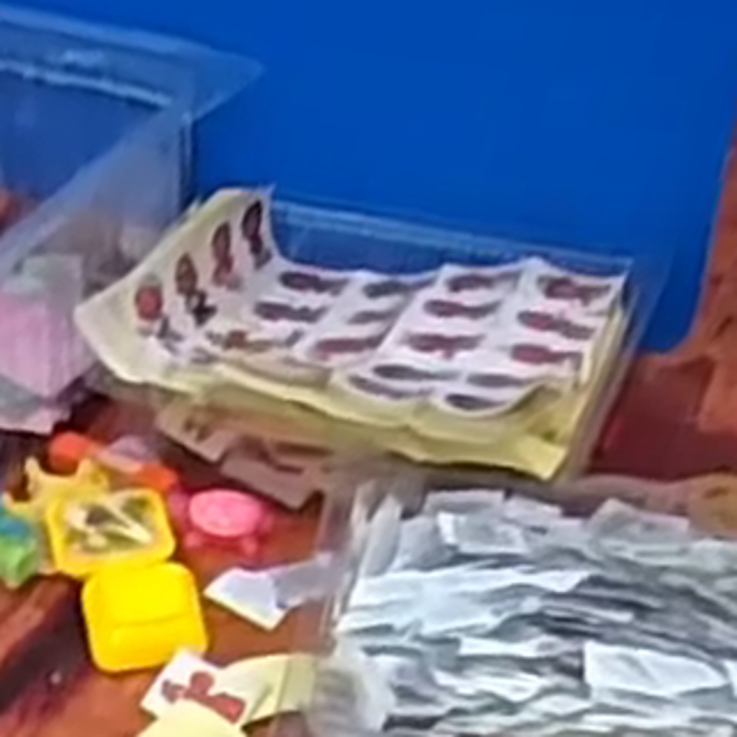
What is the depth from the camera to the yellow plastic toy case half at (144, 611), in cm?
69.8
